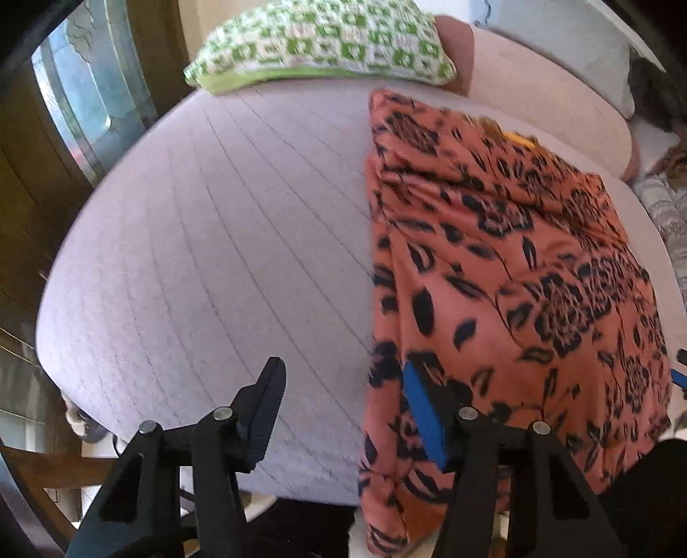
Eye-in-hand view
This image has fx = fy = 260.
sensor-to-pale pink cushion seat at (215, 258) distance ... 234 mm.
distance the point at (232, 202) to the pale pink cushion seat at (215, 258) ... 75 mm.
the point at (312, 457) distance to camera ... 163 mm.
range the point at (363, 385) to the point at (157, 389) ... 176 mm.
